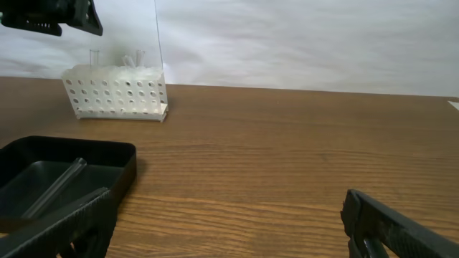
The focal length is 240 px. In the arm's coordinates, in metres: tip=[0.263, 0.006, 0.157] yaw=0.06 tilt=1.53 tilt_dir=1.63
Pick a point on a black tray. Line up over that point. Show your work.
Black tray: at (37, 157)
Where the gripper would land: below the image
Error right in the image ≈ -0.293 m
Error up in the image ≈ 0.209 m
Image right, in the arm's axes = (cos(yaw), sin(yaw)) = (cos(0.06), sin(0.06)) = (0.998, 0.060)
Image up, in the arm's axes = (-sin(yaw), cos(yaw)) = (-0.060, 0.998)
Move = error right × image right + error up × image up = -0.293 × (0.998, 0.060) + 0.209 × (-0.060, 0.998) = (-0.305, 0.191) m
Target = tip + move = (0.263, 0.006) + (-0.305, 0.191) = (-0.042, 0.197) m
Distance to move = √((-0.305)² + 0.191²) = 0.360 m
Already lined up (within 0.02 m)? 0.360 ≥ 0.02, so no
